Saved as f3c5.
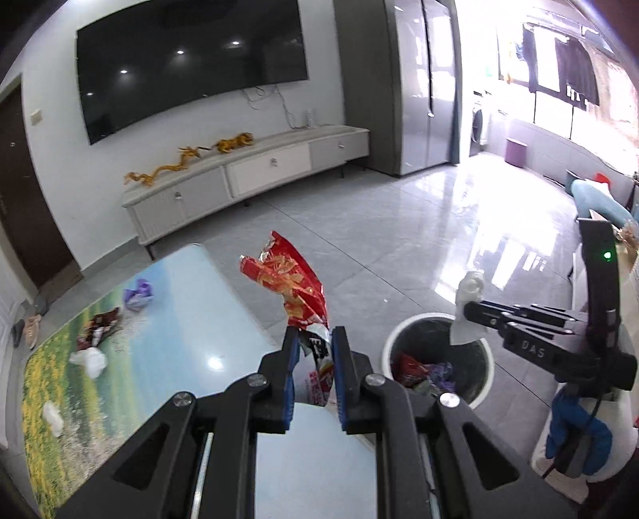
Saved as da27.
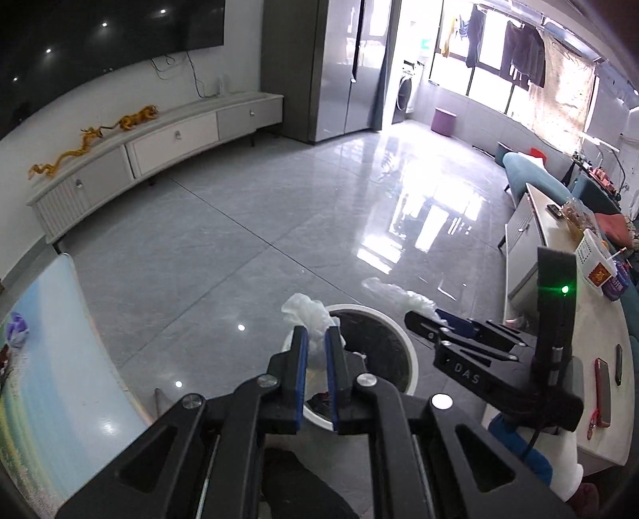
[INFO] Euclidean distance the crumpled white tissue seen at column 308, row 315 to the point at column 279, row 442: 49.3 cm
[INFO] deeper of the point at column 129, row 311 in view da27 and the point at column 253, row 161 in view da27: the point at column 253, row 161 in view da27
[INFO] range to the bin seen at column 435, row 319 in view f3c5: 51.1 cm
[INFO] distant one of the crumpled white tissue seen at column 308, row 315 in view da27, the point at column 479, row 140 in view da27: the point at column 479, row 140 in view da27
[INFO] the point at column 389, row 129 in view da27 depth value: 241.9 cm
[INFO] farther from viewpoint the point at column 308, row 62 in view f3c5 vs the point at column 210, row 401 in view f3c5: the point at column 308, row 62 in view f3c5
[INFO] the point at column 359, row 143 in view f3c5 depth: 178.7 cm
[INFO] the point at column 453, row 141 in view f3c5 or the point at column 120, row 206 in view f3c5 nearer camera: the point at column 120, row 206 in view f3c5
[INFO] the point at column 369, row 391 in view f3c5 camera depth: 7.4 cm
